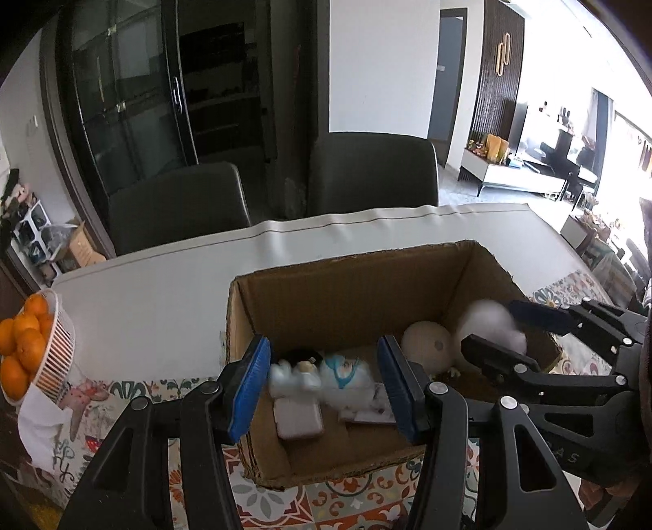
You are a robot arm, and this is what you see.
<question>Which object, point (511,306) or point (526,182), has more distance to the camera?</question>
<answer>point (526,182)</answer>
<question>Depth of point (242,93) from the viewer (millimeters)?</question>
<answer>approx. 2227 millimetres</answer>
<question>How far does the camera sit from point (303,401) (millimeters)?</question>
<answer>approx. 221 millimetres</answer>
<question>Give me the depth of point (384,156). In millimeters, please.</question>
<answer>approx. 618 millimetres</answer>
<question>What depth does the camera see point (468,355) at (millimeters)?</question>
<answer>approx. 129 millimetres</answer>
